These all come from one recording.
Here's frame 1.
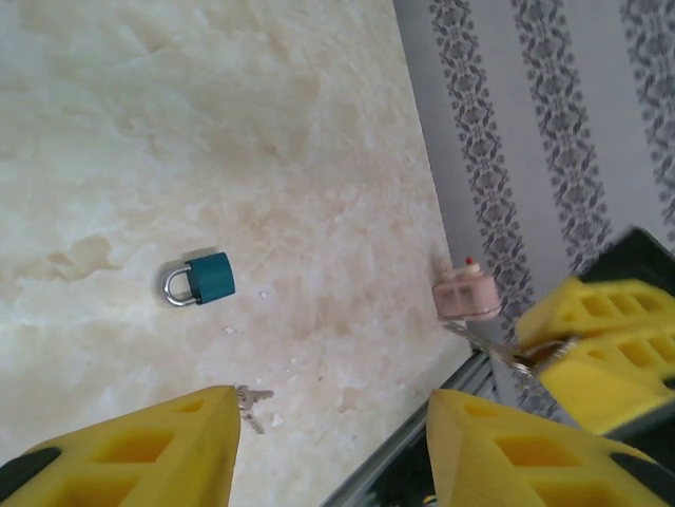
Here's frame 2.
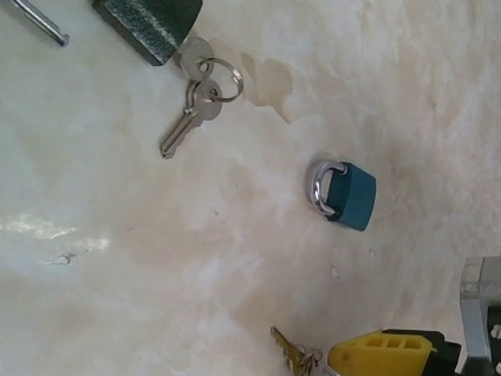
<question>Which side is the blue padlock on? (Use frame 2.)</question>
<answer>right</answer>
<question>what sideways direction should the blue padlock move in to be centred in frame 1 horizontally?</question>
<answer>right</answer>
